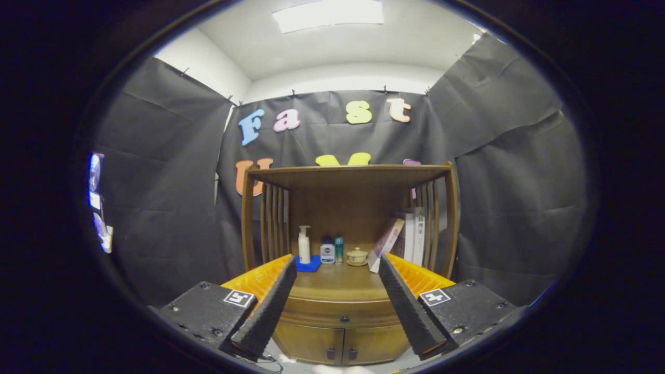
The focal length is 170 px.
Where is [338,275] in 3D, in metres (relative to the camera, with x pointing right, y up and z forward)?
(0.005, -0.378, 0.562)

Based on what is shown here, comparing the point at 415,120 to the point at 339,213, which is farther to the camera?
the point at 415,120

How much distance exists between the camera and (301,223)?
0.801m

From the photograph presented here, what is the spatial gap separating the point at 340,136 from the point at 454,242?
0.966 meters

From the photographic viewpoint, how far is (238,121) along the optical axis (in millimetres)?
1143

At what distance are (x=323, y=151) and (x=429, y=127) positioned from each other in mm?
835

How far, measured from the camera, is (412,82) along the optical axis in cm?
125.2

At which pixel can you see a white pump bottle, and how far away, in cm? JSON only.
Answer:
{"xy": [304, 244], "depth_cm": 68.0}

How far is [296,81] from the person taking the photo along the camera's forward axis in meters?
1.394

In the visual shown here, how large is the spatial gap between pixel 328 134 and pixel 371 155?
1.083 ft

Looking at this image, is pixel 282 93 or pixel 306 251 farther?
pixel 282 93

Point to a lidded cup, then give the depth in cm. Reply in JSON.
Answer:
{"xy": [357, 256], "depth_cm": 66.2}

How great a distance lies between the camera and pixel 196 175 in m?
0.812

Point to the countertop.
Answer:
(337,283)

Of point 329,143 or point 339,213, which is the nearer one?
point 339,213

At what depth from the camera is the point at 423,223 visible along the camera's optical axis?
0.528 meters

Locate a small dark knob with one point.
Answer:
[344, 319]

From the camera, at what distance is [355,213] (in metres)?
0.807

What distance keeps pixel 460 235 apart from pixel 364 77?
181.1 cm

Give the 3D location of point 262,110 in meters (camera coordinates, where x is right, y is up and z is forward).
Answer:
(-0.623, 0.743, 1.138)

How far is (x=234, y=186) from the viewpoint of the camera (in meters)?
1.044
